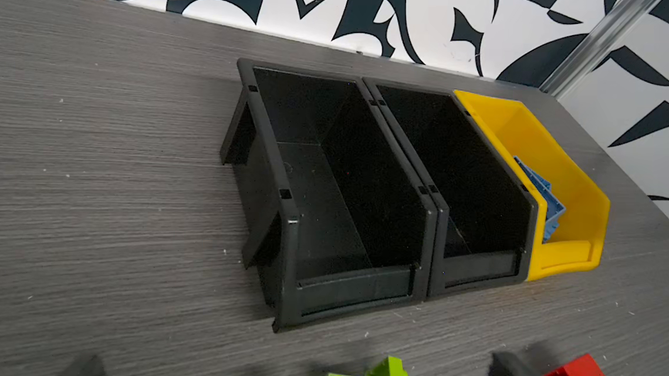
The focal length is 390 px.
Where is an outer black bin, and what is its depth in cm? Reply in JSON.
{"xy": [338, 207], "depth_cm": 35.7}
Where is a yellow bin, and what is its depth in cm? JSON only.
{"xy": [510, 126], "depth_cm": 46.6}
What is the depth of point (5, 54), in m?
0.330
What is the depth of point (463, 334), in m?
0.320
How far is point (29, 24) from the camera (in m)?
0.364
